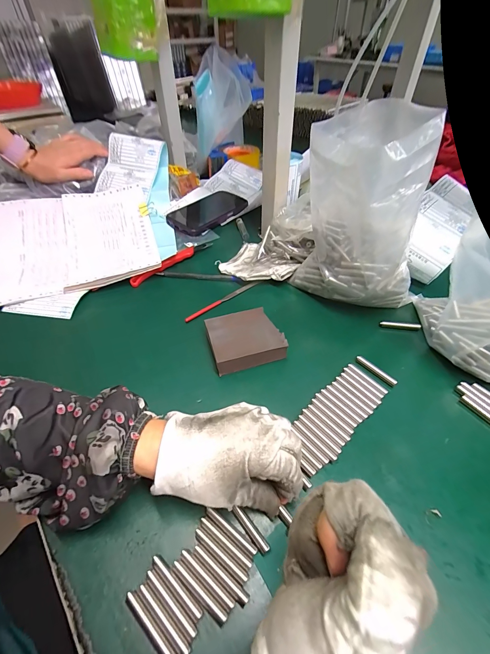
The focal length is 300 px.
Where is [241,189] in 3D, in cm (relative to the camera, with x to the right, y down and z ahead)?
(-0.9, -31.3, 69.0)

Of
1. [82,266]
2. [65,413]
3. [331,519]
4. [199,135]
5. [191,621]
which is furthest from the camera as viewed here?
[199,135]

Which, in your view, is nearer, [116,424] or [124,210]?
[116,424]

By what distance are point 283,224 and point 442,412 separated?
1.067 feet

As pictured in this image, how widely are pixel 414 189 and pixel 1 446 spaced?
16.34 inches

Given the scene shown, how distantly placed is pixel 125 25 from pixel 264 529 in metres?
0.676

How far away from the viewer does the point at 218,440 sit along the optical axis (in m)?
0.219

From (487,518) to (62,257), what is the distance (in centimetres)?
61.0

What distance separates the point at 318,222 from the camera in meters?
0.371

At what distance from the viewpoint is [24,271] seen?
47.7cm

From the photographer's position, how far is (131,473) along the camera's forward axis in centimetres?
21.7

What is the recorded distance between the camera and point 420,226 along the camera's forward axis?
0.421 meters

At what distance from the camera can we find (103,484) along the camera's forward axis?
0.205 meters

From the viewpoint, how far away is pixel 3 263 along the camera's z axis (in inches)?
18.88

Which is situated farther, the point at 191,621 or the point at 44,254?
the point at 44,254

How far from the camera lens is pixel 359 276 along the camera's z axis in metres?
0.356

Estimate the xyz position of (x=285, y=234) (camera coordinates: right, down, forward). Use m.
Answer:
(0.064, -0.145, 0.472)

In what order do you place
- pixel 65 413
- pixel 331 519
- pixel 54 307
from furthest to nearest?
pixel 54 307, pixel 65 413, pixel 331 519

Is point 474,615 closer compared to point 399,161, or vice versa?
point 474,615

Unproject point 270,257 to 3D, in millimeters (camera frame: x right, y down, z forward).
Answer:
(40, -112, 483)

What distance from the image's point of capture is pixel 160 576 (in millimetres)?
210

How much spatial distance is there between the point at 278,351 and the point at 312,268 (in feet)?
0.457

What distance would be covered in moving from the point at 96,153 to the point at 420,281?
624 mm
